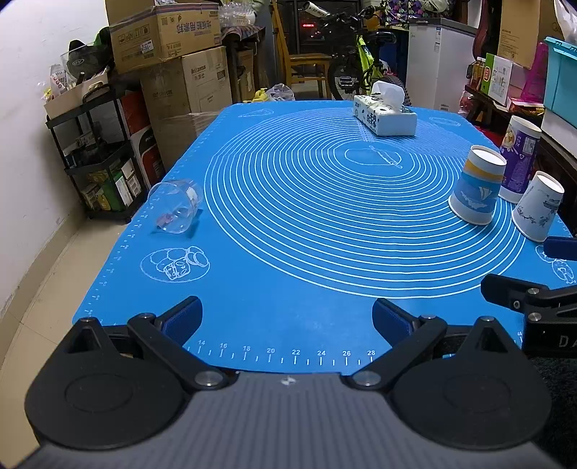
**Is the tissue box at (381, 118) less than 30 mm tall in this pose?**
No

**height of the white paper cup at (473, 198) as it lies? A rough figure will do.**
86 mm

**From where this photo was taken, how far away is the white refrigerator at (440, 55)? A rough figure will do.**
1098 mm

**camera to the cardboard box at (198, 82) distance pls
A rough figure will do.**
954 mm

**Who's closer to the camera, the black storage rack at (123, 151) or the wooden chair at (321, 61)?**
The black storage rack

